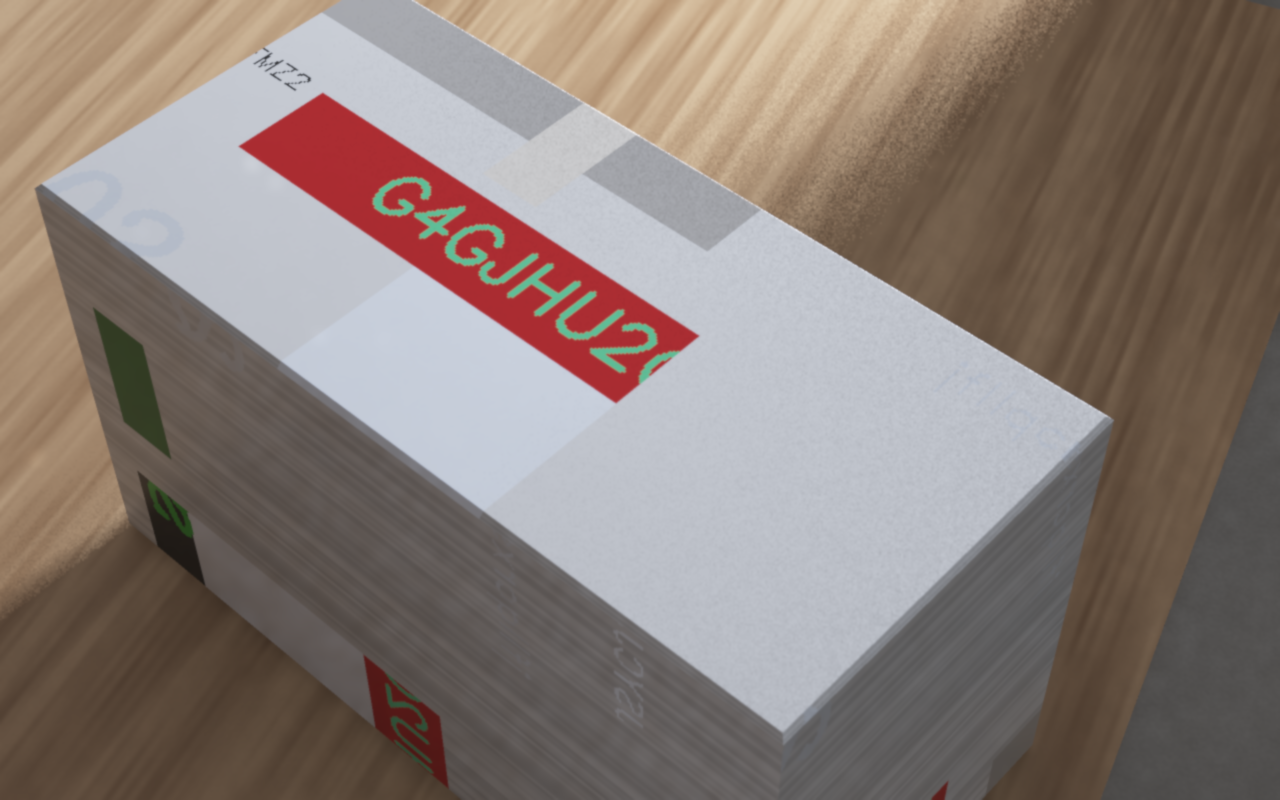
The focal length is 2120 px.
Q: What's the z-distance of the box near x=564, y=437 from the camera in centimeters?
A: 25.6 centimeters
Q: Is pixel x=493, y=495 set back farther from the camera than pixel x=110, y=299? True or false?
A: false
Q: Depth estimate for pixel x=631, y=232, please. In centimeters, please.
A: 28.0 centimeters
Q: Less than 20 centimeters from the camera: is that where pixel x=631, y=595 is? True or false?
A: false
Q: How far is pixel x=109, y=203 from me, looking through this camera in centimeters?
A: 28.4 centimeters
